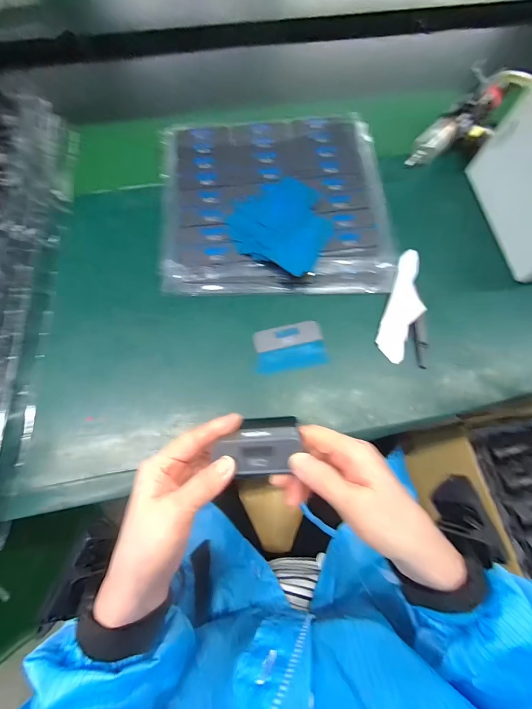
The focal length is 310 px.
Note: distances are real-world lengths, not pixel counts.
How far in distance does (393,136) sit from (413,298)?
50.5 centimetres

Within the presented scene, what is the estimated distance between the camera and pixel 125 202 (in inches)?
14.82

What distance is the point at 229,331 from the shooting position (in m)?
0.334

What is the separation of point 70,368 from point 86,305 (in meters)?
0.071

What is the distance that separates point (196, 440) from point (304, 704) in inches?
6.49

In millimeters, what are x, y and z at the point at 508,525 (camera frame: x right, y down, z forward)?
(448, 316, 573)

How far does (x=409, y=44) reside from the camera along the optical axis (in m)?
0.581

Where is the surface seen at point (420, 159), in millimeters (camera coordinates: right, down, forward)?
(204, -257, 412)

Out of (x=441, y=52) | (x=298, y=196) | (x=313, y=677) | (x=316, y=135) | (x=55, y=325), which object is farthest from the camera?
(x=441, y=52)

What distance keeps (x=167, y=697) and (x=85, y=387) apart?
0.839ft

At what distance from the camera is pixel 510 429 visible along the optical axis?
2.004 ft

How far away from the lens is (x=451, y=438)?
20.70 inches

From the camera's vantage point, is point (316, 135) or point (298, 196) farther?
point (316, 135)

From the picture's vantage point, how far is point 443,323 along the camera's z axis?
43.8cm

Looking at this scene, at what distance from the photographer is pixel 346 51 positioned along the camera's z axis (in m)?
0.612

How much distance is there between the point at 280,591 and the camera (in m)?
0.340

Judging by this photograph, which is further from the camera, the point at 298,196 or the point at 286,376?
the point at 298,196

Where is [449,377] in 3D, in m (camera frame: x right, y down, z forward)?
(0.195, 0.024, 0.330)

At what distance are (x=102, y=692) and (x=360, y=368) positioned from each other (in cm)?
32.0

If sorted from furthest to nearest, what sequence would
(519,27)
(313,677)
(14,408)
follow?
(519,27) → (14,408) → (313,677)

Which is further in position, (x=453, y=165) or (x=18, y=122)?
(x=453, y=165)

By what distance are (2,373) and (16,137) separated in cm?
27.2

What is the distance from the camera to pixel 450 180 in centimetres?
42.4
